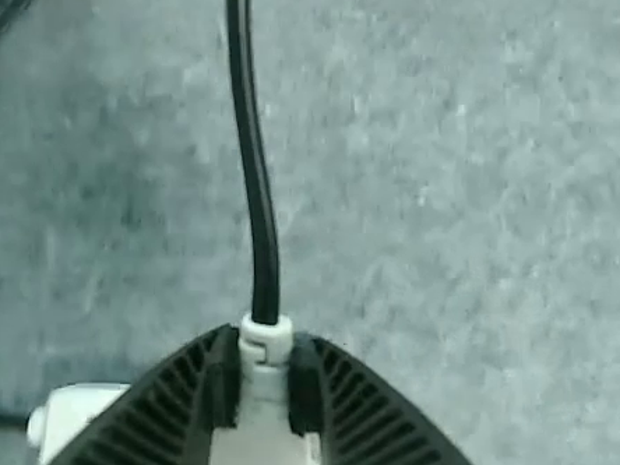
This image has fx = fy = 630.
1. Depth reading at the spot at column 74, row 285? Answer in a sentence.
From the viewpoint of this photo, the spot at column 74, row 285 is 0.222 meters away.
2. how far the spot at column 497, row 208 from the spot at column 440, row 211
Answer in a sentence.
The estimated distance from the spot at column 440, row 211 to the spot at column 497, row 208 is 0.020 meters.
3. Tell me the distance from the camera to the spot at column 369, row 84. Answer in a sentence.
Seen from the camera, the spot at column 369, row 84 lies at a depth of 0.230 meters.
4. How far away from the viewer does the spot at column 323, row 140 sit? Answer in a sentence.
From the lens, the spot at column 323, row 140 is about 0.228 meters away.
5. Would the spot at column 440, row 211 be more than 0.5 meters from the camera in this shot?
No
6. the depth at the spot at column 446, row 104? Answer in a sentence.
The distance from the camera to the spot at column 446, row 104 is 0.228 meters.
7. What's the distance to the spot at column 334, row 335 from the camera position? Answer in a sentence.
The distance from the camera to the spot at column 334, row 335 is 0.217 meters.
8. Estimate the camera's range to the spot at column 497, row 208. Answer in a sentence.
The distance between the camera and the spot at column 497, row 208 comes out to 0.222 meters.
